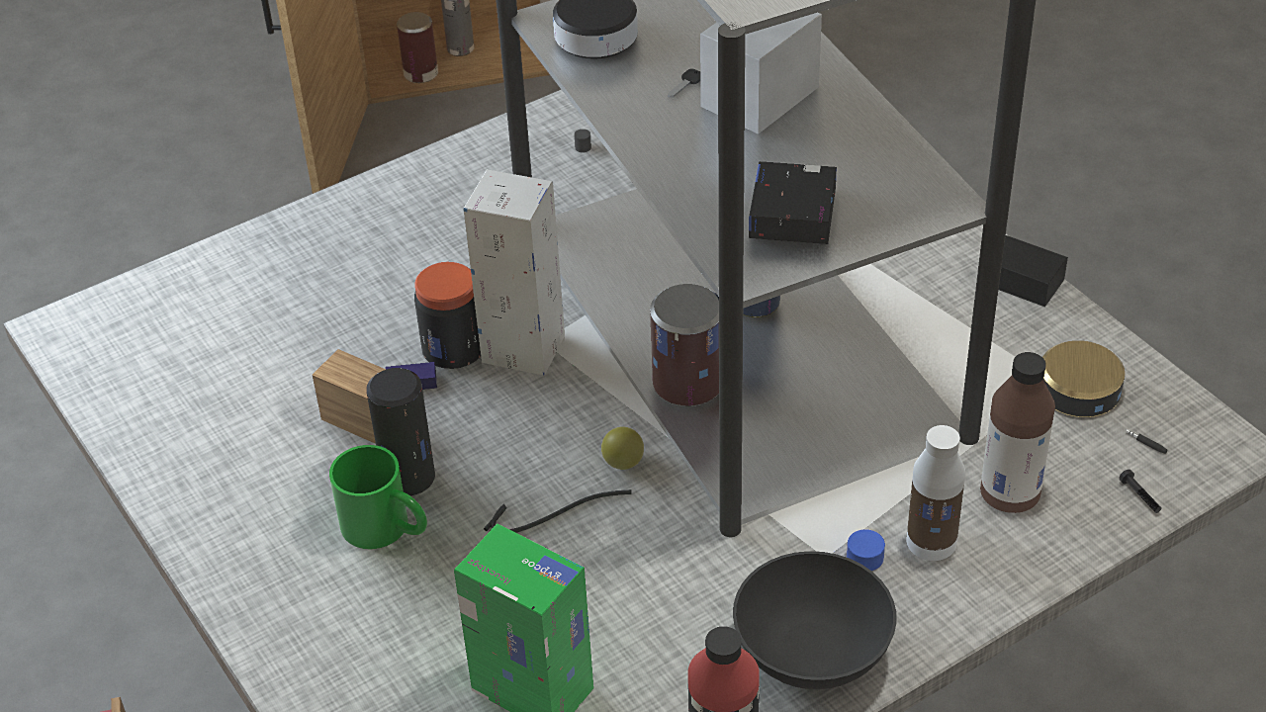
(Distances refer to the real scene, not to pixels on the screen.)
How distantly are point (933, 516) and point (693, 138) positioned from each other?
1.386 feet

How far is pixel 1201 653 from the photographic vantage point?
2.71 metres

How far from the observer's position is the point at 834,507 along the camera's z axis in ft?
6.29

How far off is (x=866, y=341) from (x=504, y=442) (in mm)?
400

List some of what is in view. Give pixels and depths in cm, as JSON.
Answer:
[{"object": "can", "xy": [403, 425], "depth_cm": 187.2}]

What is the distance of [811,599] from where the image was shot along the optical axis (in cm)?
181.8

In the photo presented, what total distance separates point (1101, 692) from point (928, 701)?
0.776 feet

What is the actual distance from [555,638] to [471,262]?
0.48m

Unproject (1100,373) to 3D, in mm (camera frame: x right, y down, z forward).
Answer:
(475, 18, 1988)

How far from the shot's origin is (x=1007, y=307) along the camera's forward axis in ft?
6.94

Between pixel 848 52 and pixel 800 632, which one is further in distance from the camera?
pixel 848 52

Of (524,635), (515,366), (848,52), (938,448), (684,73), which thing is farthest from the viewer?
(848,52)

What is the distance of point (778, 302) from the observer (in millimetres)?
2106

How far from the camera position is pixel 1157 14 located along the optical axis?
3.82 m

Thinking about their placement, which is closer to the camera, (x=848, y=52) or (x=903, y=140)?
(x=903, y=140)

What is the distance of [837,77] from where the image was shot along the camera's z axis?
193.1 cm

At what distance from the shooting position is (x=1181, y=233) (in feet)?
10.99

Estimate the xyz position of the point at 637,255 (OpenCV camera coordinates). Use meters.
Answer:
(0.005, -0.112, 2.184)
